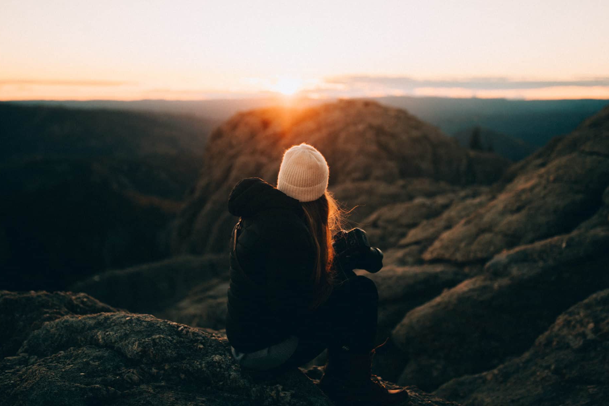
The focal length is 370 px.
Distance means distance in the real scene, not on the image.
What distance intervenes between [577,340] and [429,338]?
237 cm

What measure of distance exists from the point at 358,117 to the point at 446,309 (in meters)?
26.7

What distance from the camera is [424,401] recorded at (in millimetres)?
4849

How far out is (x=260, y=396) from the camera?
4.05 metres

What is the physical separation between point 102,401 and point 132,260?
53.1m

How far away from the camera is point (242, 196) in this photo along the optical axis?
3.39 m

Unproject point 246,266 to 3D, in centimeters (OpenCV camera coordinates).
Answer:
(-53, 59, 346)

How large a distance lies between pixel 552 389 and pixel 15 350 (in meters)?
7.13

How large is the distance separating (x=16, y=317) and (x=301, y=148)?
5019 millimetres

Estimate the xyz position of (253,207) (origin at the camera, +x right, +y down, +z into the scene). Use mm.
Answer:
(-457, 40, 3383)

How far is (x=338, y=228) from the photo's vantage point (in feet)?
15.6

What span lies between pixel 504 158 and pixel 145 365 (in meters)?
39.1

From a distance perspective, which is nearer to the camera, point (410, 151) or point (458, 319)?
point (458, 319)

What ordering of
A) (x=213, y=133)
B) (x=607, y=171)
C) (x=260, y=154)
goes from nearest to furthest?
1. (x=607, y=171)
2. (x=260, y=154)
3. (x=213, y=133)

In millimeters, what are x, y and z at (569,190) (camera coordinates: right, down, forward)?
(6452, -310, 9054)

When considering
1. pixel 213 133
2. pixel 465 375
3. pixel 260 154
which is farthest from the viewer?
pixel 213 133

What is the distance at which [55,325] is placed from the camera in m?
4.87

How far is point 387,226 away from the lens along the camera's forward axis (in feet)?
48.6

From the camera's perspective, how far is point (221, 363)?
429 cm

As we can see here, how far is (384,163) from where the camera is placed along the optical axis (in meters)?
26.9

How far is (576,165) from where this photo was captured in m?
9.61

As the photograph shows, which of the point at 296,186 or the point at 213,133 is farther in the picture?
the point at 213,133

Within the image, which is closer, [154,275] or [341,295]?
[341,295]
